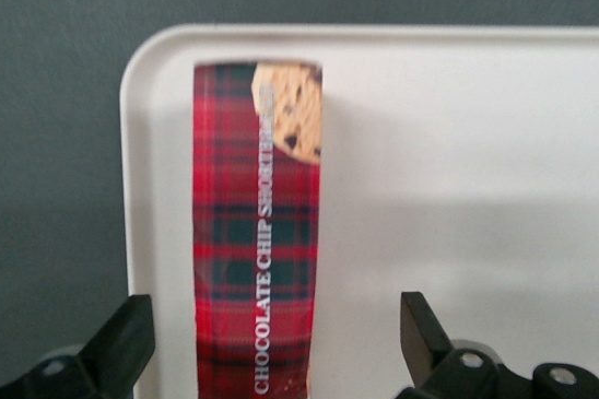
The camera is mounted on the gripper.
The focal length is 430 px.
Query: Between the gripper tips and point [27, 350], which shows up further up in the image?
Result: the gripper tips
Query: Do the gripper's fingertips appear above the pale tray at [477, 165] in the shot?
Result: no
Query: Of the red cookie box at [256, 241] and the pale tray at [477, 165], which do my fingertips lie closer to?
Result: the red cookie box
